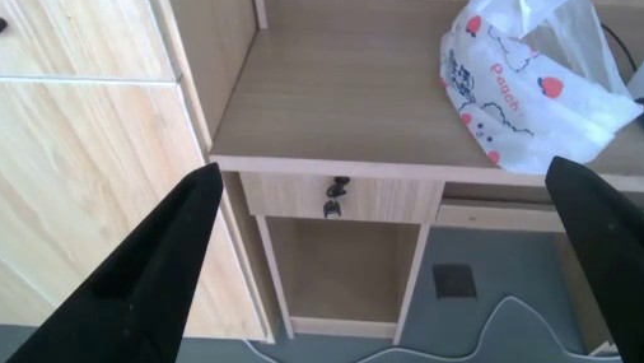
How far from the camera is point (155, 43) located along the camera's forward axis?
0.408 metres

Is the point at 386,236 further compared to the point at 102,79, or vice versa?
the point at 386,236

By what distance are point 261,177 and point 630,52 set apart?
612mm

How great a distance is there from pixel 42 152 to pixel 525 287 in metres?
1.039

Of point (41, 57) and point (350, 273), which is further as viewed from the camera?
point (350, 273)

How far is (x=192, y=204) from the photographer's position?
110 mm

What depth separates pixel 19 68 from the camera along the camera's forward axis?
0.442m

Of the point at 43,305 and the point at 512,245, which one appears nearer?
the point at 43,305

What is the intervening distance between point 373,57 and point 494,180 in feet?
0.877

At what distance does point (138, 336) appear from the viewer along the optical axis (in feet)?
0.262

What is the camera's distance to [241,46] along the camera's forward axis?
0.621 m

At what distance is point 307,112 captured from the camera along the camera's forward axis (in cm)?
56.0

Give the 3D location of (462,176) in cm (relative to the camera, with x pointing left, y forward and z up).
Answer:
(-17.2, 49.8, 0.5)

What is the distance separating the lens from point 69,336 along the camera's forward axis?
0.241 feet

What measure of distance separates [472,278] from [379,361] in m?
0.319

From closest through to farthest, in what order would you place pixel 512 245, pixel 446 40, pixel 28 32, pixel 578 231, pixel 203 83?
pixel 578 231 < pixel 28 32 < pixel 203 83 < pixel 446 40 < pixel 512 245

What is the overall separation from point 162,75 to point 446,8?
51.8cm

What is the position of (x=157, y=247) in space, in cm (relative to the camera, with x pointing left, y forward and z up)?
(3.7, 9.5, -1.5)

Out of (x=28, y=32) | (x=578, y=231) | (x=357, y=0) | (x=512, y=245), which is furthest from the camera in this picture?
(x=512, y=245)

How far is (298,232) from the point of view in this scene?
0.957 meters

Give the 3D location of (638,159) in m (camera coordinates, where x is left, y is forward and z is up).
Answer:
(-0.392, 0.495, 0.027)

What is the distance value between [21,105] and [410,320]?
86.4 centimetres

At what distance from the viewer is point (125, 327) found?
0.076 meters
